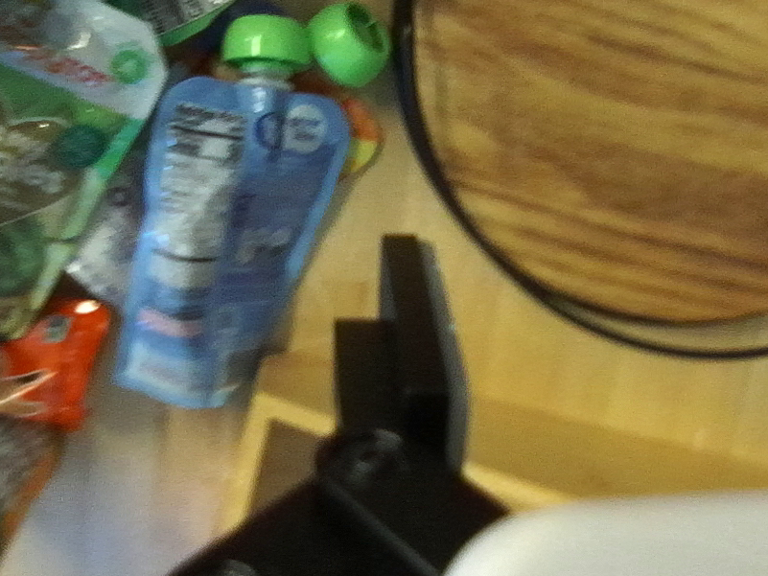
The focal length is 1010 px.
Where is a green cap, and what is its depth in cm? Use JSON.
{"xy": [267, 40], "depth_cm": 36.8}
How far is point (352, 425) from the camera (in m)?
0.124
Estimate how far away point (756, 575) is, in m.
0.082
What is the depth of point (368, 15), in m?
0.381
